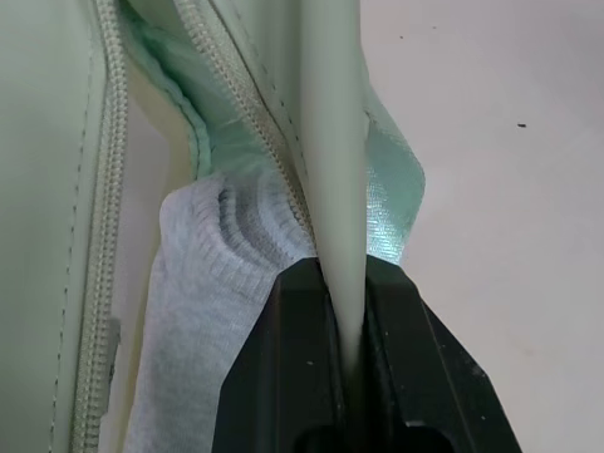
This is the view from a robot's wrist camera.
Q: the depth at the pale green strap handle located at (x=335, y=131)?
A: About 7.3 cm from the camera.
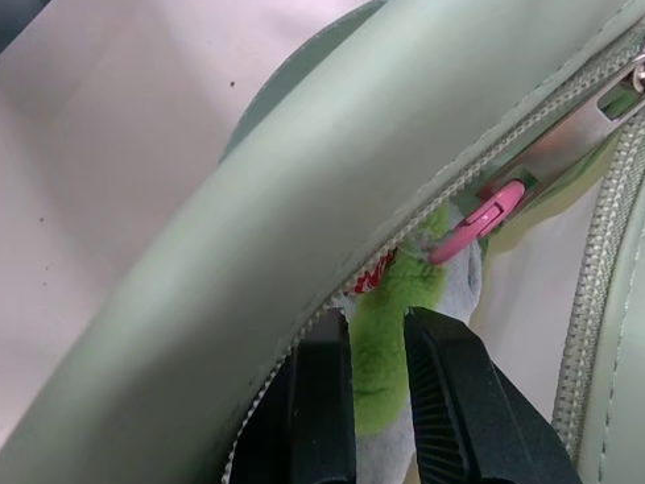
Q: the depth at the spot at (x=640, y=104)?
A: About 7.9 cm from the camera.
